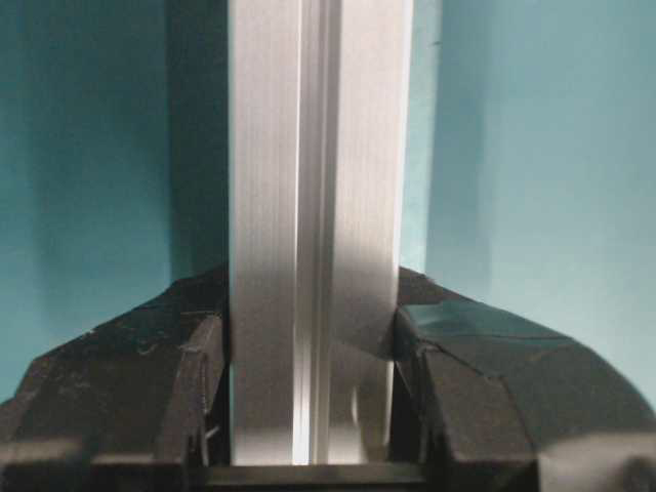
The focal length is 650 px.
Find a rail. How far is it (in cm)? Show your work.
Position in the image: (314, 206)
Edge pixels: (231, 232), (399, 232)
Apparent span = 399 - 231 = 168 px
True span: about 2.8 cm
Distance from the camera = focal length * true span / apparent span = 650 * 2.8 / 168 = 10.8 cm
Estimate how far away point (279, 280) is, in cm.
11.1
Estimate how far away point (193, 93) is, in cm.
14.6
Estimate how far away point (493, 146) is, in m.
0.150
